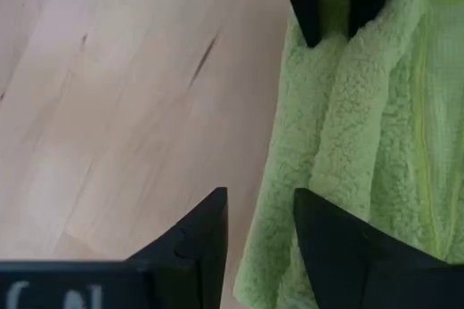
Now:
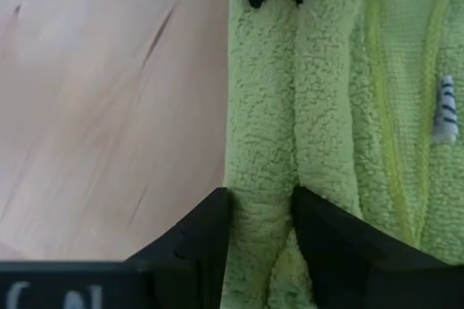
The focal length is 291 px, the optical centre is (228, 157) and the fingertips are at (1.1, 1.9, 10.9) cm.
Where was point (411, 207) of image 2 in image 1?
[438, 235]
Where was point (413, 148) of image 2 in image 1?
[445, 182]
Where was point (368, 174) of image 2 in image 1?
[401, 201]
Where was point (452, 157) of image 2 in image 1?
out of view
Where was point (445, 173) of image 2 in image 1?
out of view
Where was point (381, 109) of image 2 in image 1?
[418, 141]
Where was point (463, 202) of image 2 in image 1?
out of view
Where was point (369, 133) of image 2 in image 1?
[406, 162]
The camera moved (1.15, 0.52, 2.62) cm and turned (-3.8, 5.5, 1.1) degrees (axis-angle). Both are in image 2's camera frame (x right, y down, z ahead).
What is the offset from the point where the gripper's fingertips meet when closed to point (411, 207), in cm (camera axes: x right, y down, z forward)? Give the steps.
Same point in image 1: (438, 235)
Lens distortion: small, but the shift is too small to rely on once the turn is undone
Depth ≈ 10.6 cm
Right of the camera = (x - centre x) × depth / focal length = (411 - 228) × 10.6 / 291 = 6.7 cm
Down from the camera = (y - centre y) × depth / focal length = (207 - 157) × 10.6 / 291 = 1.8 cm
Offset = (right, down, depth) - fingertips = (6.7, 1.8, 10.6) - (1.1, 1.9, 10.9) = (5.6, -0.1, -0.3) cm
Between the fingers? no
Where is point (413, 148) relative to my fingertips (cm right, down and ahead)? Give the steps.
Same point in image 1: (445, 182)
Lens distortion: small, but the shift is too small to rely on once the turn is undone
Depth ≈ 10.9 cm
Right of the camera = (x - centre x) × depth / focal length = (413 - 228) × 10.9 / 291 = 6.9 cm
Down from the camera = (y - centre y) × depth / focal length = (148 - 157) × 10.9 / 291 = -0.3 cm
Offset = (right, down, depth) - fingertips = (6.9, -0.3, 10.9) - (1.1, 1.9, 10.9) = (5.8, -2.2, 0.0) cm
Between the fingers? no
